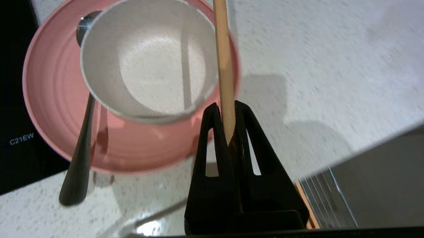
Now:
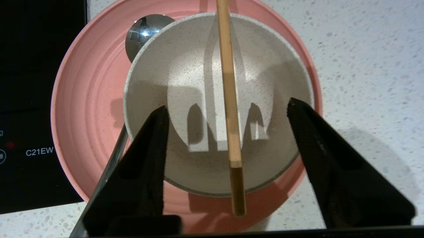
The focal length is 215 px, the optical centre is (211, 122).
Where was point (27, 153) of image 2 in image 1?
[11, 142]
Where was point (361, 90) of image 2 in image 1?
[271, 39]
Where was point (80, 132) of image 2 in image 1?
[54, 114]
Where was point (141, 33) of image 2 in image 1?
[87, 26]
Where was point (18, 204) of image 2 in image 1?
[12, 184]
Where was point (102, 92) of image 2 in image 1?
[66, 81]
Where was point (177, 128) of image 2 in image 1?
[134, 95]
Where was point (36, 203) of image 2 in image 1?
[29, 179]
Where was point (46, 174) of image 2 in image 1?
[32, 155]
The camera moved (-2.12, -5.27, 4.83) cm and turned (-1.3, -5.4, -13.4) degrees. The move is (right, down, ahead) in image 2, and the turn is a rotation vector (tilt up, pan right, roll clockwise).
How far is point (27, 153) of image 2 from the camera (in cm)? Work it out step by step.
In image 1: (11, 142)
Lens distortion: small
Without the rotation = (11, 142) rotated by (1.3, 5.4, 13.4) degrees = (47, 95)
Shift in y = 95 - 153 = -58 px
Pixels from centre = 95 - 122 = -27 px
Depth = (focal length * move down - pixels from centre * move ahead) / shift = (215 * (-5.27) - (-27) * 4.83) / (-58) = (-1133.05 - (-130.41)) / (-58) = -1002.64 / (-58) = 17.3 cm
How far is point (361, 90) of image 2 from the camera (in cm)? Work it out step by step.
In image 1: (271, 39)
Lens distortion: small
Without the rotation = (271, 39) rotated by (1.3, 5.4, 13.4) degrees = (313, 50)
Shift in x = 313 - 361 = -48 px
Pixels from centre = 313 - 211 = 102 px
Depth = (focal length * move right - pixels from centre * move ahead) / shift = (215 * (-2.12) - 102 * 4.83) / (-48) = (-455.8 - 492.66) / (-48) = -948.46 / (-48) = 19.8 cm
